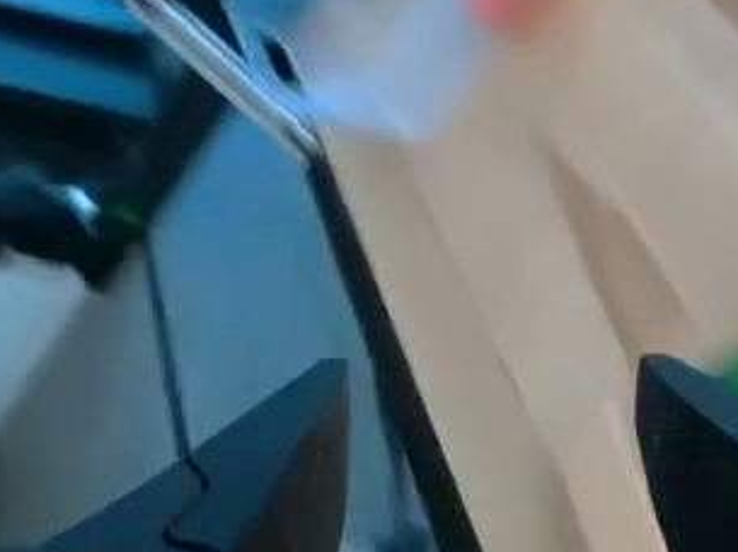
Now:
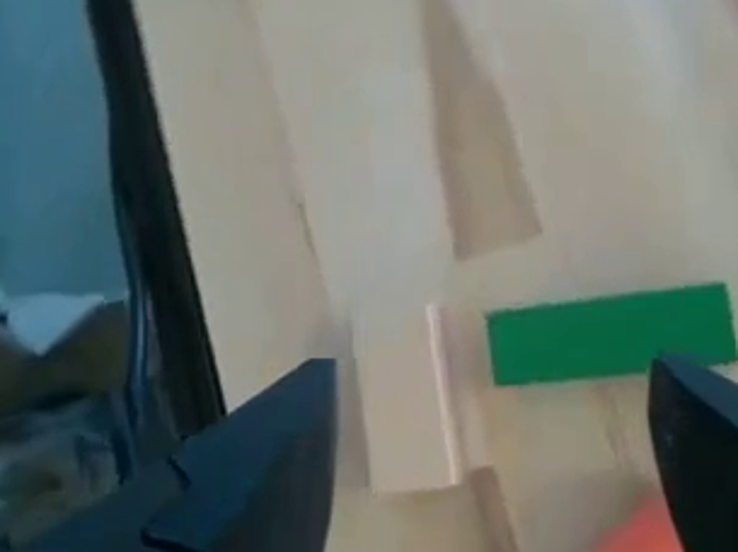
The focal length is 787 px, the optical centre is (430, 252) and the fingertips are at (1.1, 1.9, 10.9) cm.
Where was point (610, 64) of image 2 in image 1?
[700, 151]
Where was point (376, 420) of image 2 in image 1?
[584, 517]
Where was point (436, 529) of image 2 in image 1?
out of view
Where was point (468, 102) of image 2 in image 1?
[600, 229]
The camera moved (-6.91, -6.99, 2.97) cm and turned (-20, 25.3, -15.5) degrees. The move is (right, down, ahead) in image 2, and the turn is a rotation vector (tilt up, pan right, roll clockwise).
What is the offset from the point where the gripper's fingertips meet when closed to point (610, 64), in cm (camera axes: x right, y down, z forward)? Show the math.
Same point in image 1: (700, 151)
Lens distortion: small
Corrected for the turn = (700, 151) rotated by (20, -25.3, 15.5) degrees = (408, -105)
Disparity in x = 408 - 610 = -202 px
Pixels from centre = 408 - 430 = -22 px
Depth = (focal length * move right - pixels from centre * move ahead) / disparity = (787 * (-6.91) - (-22) * 2.97) / (-202) = (-5438.17 - (-65.34)) / (-202) = -5372.83 / (-202) = 26.6 cm
Right of the camera = (x - centre x) * depth / focal length = (610 - 430) * 26.6 / 787 = 6.1 cm
Down from the camera = (y - centre y) * depth / focal length = (64 - 252) * 26.6 / 787 = -6.4 cm
Offset = (right, down, depth) - fingertips = (6.1, -6.4, 26.6) - (1.1, 1.9, 10.9) = (5.0, -8.3, 15.7) cm
Between the fingers? no
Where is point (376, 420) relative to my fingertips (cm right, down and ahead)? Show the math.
Same point in image 1: (584, 517)
Lens distortion: small
Corrected for the turn = (584, 517) rotated by (20, -25.3, 15.5) degrees = (194, 218)
Disparity in y = 218 - 420 = -202 px
Pixels from centre = 218 - 252 = -34 px
Depth = (focal length * move down - pixels from centre * move ahead) / disparity = (787 * (-6.99) - (-34) * 2.97) / (-202) = (-5501.13 - (-100.98)) / (-202) = -5400.15 / (-202) = 26.7 cm
Right of the camera = (x - centre x) * depth / focal length = (376 - 430) * 26.7 / 787 = -1.8 cm
Down from the camera = (y - centre y) * depth / focal length = (420 - 252) * 26.7 / 787 = 5.7 cm
Offset = (right, down, depth) - fingertips = (-1.8, 5.7, 26.7) - (1.1, 1.9, 10.9) = (-2.9, 3.8, 15.8) cm
Between the fingers? no
